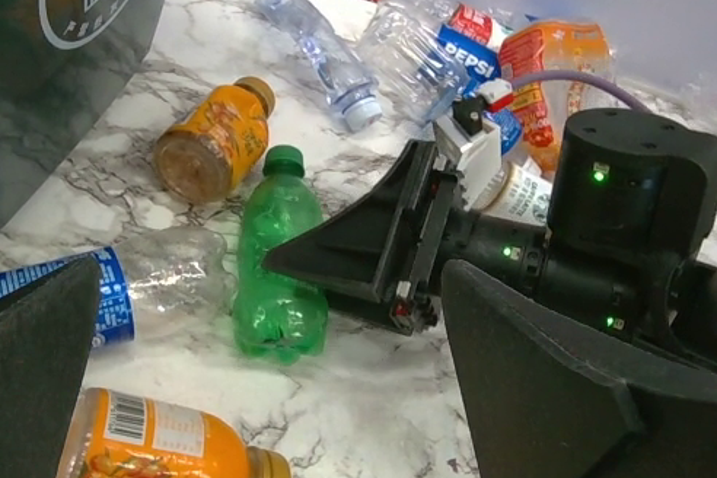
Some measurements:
- Which is it in the photo: is the green bottle near (280, 311) to the left or to the right of the orange juice bottle near (153, 471)?
- Right.
- To place the orange juice bottle near (153, 471) at the green bottle near (280, 311), would a person move it down or up in the picture?
- Up.
- Picture the gripper moving 22 cm forward the way it points: would its fingertips end up past the green bottle near (280, 311)? Reply YES or NO.
- YES.
